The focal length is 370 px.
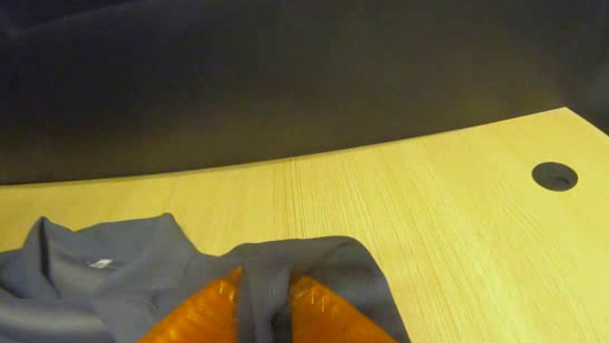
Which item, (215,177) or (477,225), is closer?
(477,225)

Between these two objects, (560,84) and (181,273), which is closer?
(181,273)

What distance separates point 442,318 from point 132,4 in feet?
1.186

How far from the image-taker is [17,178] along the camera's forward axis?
401 millimetres

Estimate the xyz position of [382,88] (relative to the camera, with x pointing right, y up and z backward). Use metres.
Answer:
(0.080, 0.093, -0.347)

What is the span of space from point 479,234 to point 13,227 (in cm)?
53.6

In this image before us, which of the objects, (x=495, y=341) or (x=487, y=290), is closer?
(x=495, y=341)

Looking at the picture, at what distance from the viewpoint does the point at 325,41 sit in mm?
294

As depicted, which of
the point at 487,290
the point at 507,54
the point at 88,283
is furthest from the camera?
the point at 507,54

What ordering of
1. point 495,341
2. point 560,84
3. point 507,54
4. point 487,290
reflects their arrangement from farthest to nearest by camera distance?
point 560,84, point 507,54, point 487,290, point 495,341

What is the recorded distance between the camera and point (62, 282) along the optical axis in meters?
0.272

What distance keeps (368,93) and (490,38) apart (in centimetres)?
14.9

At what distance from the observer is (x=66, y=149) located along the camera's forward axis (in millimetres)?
363

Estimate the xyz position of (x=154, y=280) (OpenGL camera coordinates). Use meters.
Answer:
(-0.125, -0.112, -0.279)

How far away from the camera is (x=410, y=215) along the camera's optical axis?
32.1 cm

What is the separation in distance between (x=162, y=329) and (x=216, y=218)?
26.1cm

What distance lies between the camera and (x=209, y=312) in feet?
0.367

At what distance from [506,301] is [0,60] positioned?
1.668ft

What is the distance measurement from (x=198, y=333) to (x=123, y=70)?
284 mm

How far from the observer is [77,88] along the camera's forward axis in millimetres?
293

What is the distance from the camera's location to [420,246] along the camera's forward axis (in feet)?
0.941

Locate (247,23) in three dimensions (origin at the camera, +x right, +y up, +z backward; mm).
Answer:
(-45, 138, -270)

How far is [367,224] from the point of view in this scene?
32.2 centimetres
